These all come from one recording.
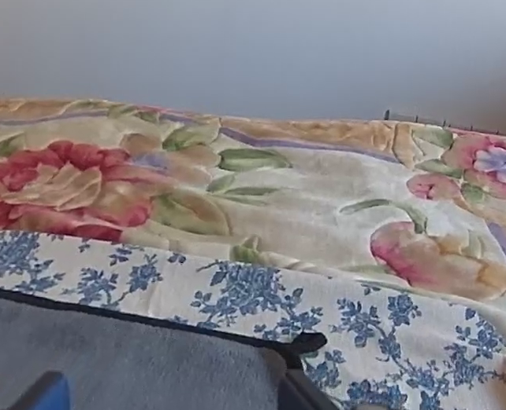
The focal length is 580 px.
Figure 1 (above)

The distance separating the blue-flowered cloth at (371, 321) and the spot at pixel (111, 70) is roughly 1361 mm.
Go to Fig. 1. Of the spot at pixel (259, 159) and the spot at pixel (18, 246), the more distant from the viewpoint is the spot at pixel (259, 159).
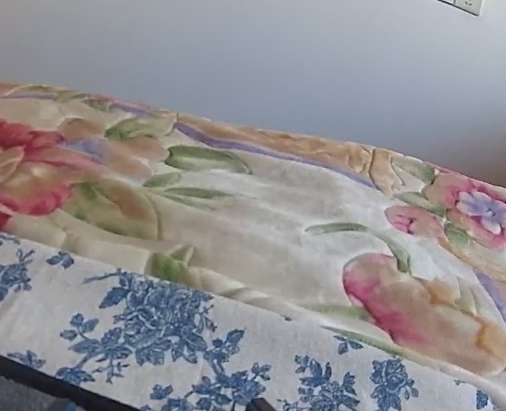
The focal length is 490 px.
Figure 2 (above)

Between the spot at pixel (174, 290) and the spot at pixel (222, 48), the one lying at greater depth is the spot at pixel (222, 48).
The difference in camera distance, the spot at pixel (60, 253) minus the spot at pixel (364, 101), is -1071 mm.
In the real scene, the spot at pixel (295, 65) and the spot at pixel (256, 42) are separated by 122 mm, point to point.
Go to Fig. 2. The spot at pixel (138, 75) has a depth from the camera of 1379 mm.
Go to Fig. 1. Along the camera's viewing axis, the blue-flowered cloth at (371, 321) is 458 mm out.
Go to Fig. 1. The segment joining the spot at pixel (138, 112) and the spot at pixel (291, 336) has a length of 553 mm.
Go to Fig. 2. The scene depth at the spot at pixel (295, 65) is 1335 mm.
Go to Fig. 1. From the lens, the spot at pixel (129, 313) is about 440 mm away.
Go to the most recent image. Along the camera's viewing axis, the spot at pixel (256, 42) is 1322 mm out.
